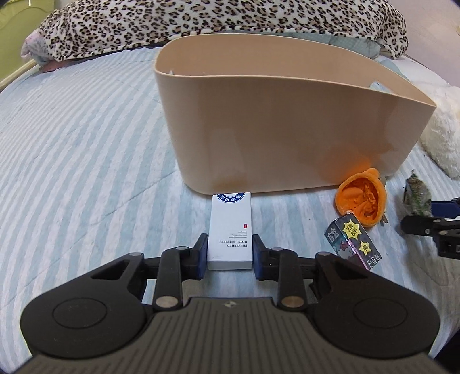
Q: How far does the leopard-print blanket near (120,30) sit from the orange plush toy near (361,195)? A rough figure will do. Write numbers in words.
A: seventy-six centimetres
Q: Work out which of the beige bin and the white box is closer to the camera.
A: the beige bin
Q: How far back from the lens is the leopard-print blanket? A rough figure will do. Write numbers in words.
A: forty-eight centimetres
